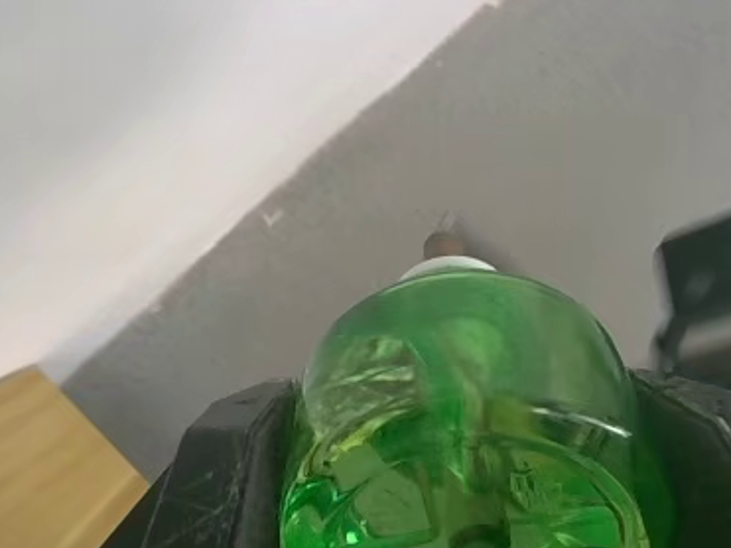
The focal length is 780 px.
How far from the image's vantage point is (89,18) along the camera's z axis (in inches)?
8.32

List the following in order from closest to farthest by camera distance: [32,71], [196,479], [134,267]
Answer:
[196,479]
[32,71]
[134,267]

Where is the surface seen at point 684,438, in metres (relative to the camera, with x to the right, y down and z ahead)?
(0.033, 0.017, 0.078)

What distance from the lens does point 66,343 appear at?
0.547 m

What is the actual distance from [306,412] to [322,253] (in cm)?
56.5

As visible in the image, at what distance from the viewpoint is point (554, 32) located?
0.634m

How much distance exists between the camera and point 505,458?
0.253 feet

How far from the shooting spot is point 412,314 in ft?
0.309

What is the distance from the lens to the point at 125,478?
498 mm

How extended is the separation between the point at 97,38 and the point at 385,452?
0.183 meters

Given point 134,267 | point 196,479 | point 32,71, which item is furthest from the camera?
point 134,267

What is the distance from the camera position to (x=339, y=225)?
25.66 inches

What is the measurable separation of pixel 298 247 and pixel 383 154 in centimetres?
10.3

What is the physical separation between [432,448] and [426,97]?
23.13 inches

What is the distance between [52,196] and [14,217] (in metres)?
0.016

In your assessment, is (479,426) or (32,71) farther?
(32,71)

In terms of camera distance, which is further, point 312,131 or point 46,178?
point 312,131

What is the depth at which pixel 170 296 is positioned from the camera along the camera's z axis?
0.660 m

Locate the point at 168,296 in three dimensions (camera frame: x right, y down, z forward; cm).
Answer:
(-16.5, 1.9, 66.0)

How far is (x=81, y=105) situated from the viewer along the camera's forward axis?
0.810 ft

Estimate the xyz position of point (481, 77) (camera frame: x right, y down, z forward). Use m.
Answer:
(0.095, -0.159, 0.640)

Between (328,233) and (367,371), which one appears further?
(328,233)

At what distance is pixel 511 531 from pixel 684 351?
0.128 meters
